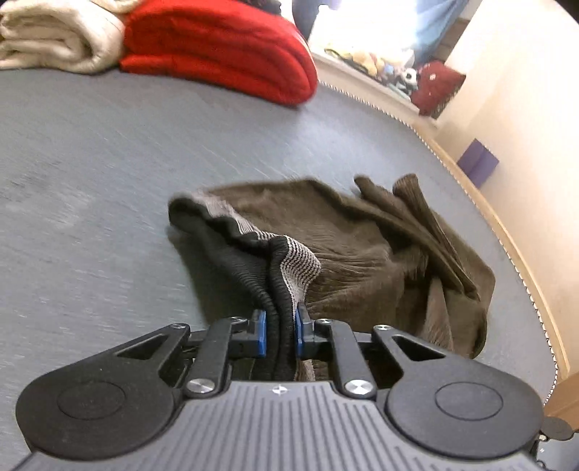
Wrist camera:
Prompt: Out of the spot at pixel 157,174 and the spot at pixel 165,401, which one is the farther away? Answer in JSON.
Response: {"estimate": "spot at pixel 157,174"}

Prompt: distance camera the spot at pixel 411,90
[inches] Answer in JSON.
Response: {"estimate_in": 51.1}

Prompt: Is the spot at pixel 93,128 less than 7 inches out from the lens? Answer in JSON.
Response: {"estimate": false}

